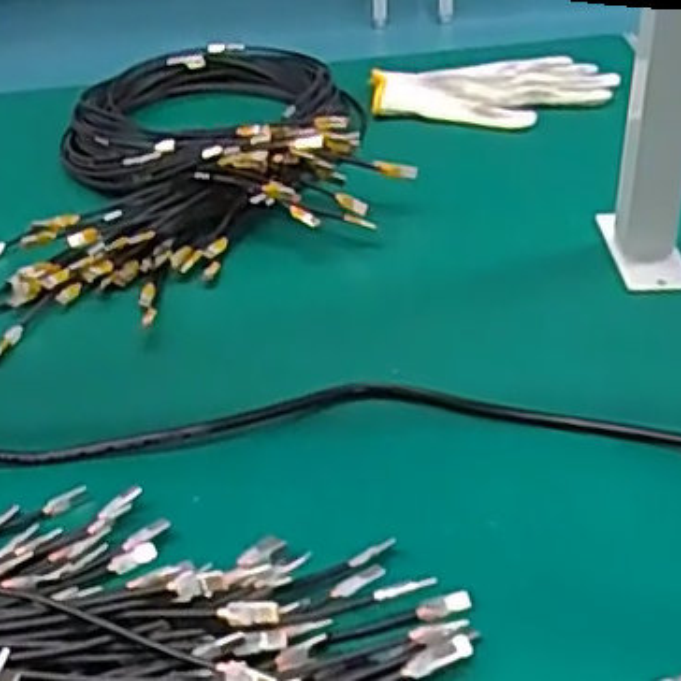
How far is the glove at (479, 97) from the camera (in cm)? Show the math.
Edge pixels: (370, 103), (619, 86)
Physical size ≈ 21.1 cm
Size in pixels = sqrt((619 - 370)^2 + (103 - 86)^2) = 250 px
Focal length ≈ 1070 px
Distance from the camera = focal length * physical size / size in pixels = 1070 * 21.1 / 250 = 90.3 cm
